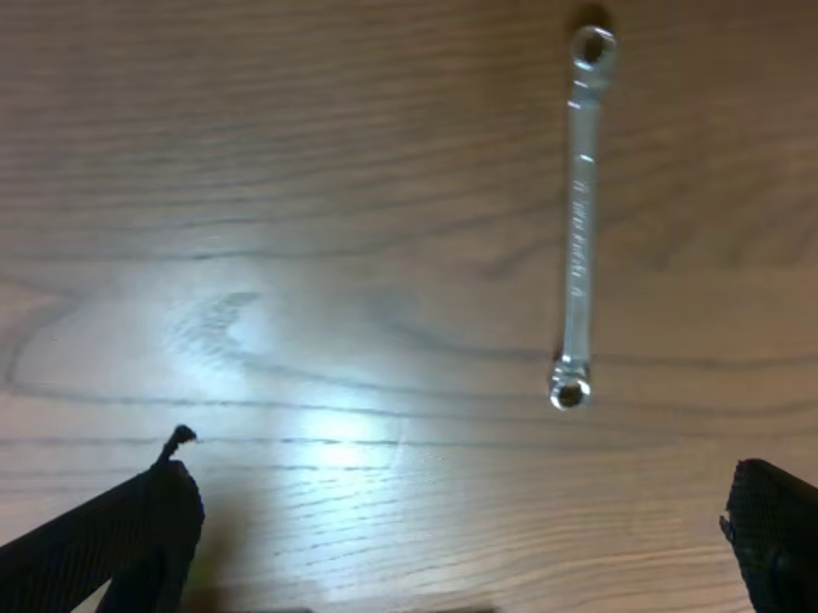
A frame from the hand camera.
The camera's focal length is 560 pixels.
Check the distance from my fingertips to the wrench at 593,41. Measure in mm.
186 millimetres
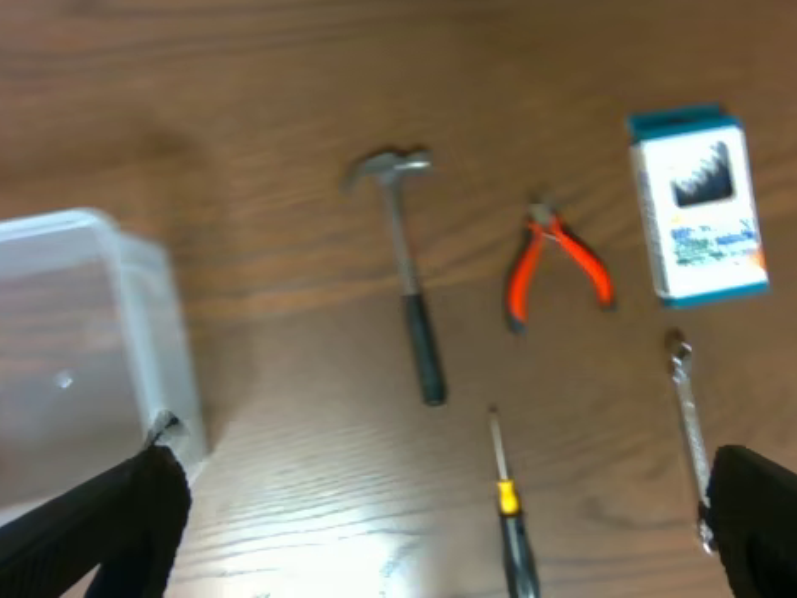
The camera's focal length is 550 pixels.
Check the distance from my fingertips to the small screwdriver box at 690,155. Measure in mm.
380 millimetres
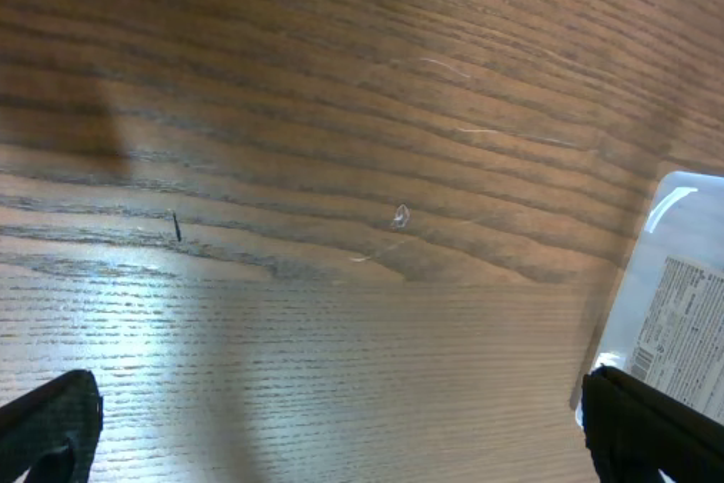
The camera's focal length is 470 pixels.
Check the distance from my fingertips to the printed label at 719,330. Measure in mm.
200 millimetres
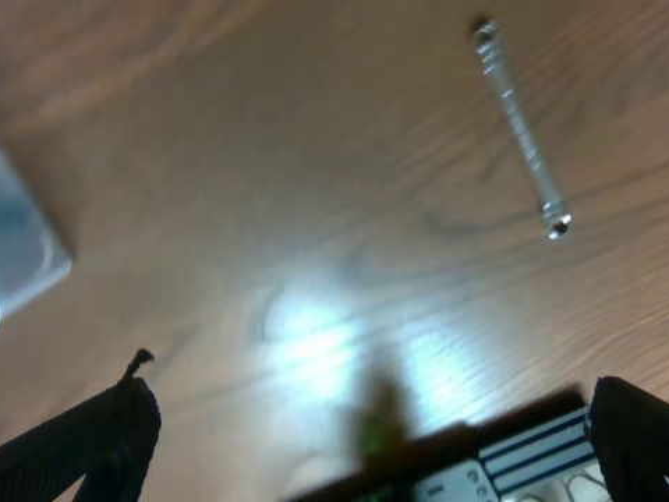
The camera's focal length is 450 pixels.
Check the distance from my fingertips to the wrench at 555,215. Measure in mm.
295 millimetres
